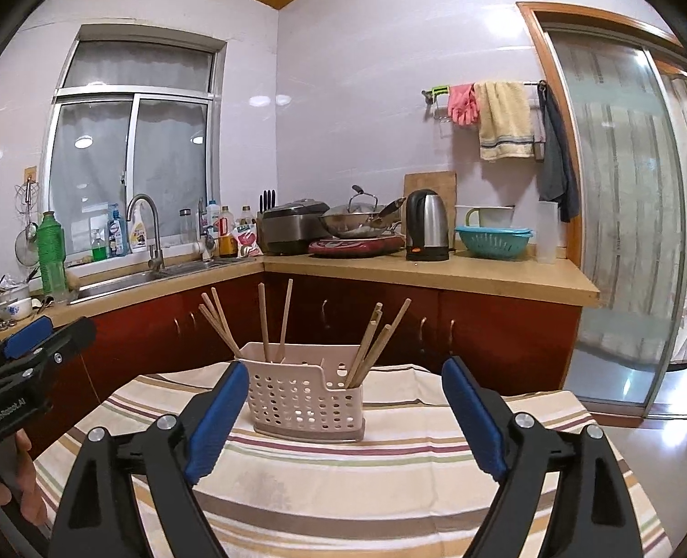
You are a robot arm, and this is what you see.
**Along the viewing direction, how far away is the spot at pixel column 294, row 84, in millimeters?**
1574 millimeters

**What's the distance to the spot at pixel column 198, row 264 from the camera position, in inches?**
45.5 inches

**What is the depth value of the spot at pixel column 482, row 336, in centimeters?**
63.6 centimeters

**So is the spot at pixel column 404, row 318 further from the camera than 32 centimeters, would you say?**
yes

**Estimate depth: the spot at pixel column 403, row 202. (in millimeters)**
871 millimeters

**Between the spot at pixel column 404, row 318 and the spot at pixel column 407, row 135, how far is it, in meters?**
0.938 meters

